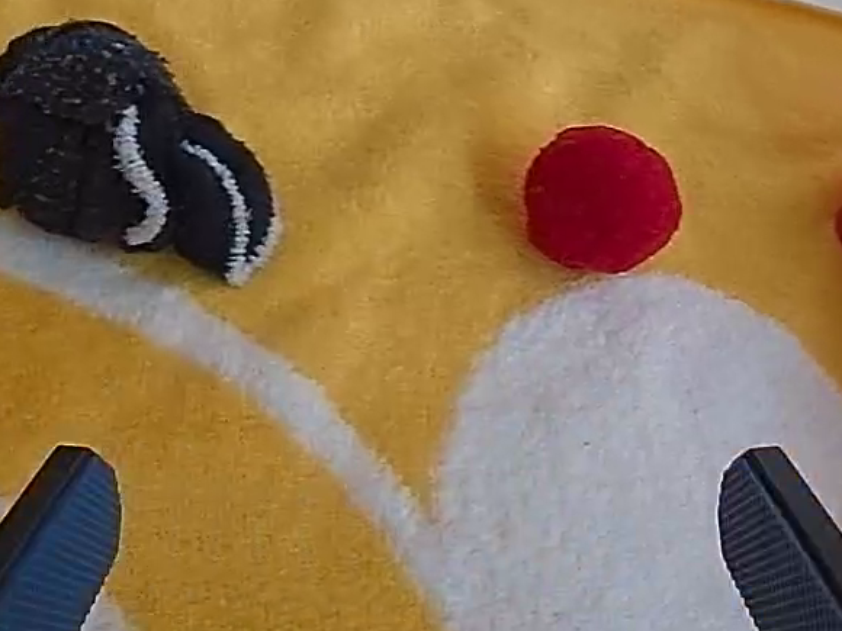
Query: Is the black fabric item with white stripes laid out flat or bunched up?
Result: It is bunched up into a bundle.
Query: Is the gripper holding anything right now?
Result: No, nothing is between its fingers
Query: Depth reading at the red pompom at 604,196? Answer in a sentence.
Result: The depth is 8.9 inches.
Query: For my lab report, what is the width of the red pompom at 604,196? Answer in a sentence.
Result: It measures about 1.7 inches.
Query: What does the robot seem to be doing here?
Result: Probably picking up items from a cloth
